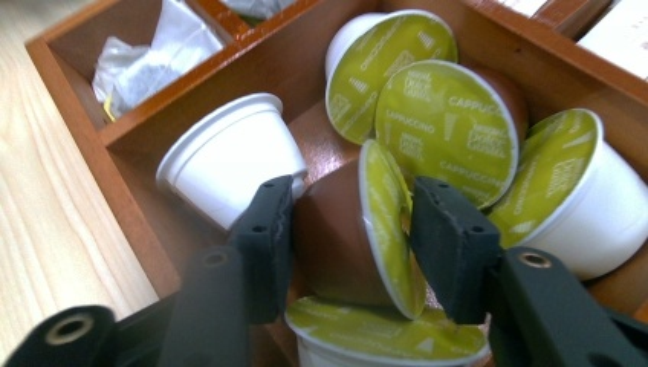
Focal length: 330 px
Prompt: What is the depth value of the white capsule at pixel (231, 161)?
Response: About 102 millimeters.

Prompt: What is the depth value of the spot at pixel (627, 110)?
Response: About 90 millimeters.

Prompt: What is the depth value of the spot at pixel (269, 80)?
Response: About 129 millimeters.

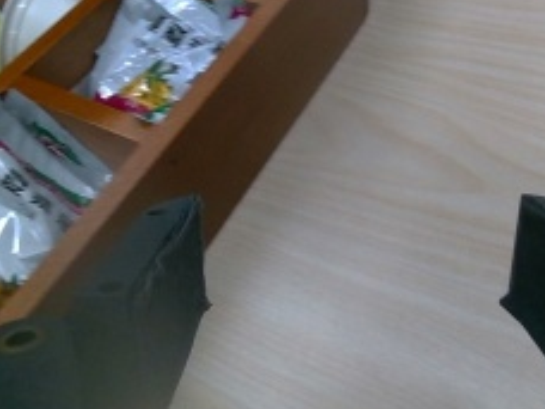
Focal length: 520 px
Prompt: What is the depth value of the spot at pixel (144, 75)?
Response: About 172 millimeters.

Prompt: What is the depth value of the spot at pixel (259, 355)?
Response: About 159 millimeters.

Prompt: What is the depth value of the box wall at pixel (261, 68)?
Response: About 170 millimeters.

